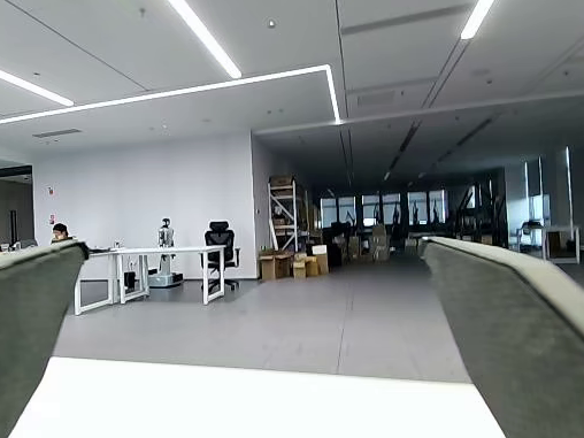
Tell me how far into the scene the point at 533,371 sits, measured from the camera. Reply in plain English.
Maybe 5.9 centimeters.
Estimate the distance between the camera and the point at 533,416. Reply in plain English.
Its depth is about 6.0 centimeters.
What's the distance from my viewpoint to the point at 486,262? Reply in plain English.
Maybe 7.1 centimeters.
